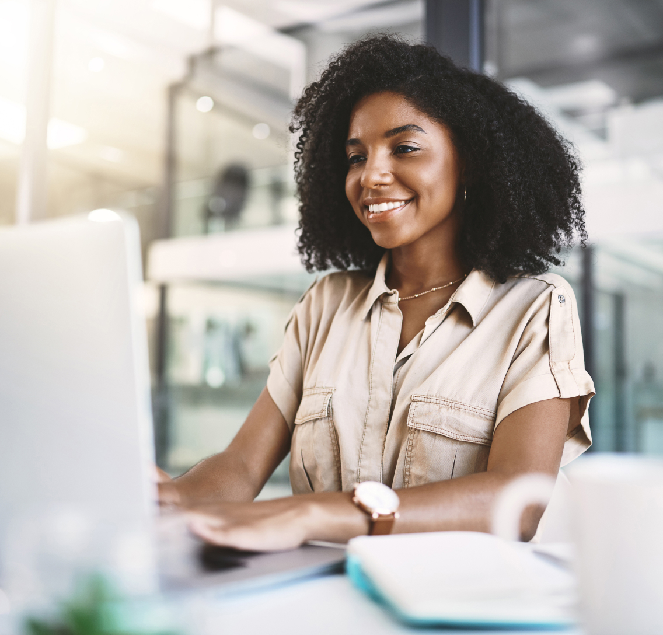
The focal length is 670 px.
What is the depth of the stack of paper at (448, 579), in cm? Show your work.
Opposite edges: (351, 579), (576, 579)
True size ≈ 19.8 cm
Size in the image = 576 - 351 = 225 px
Depth = focal length · true size / size in the image = 670 · 19.8 / 225 = 59.0 cm
